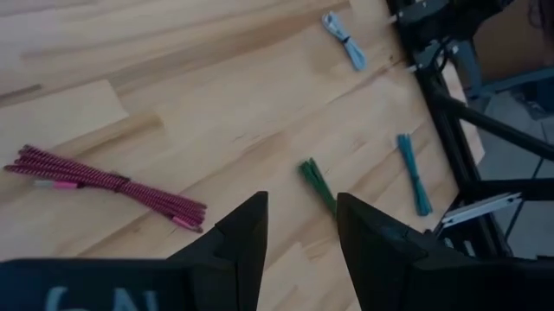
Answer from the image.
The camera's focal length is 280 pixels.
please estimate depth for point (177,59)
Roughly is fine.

Maybe 31 cm.

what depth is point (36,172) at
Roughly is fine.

I'd estimate 23 cm.

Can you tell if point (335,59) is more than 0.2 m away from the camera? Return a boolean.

True

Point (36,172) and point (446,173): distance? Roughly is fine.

approx 69 cm

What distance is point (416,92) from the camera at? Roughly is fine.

It's roughly 59 cm from the lens.

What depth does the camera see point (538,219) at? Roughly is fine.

Estimated at 328 cm.

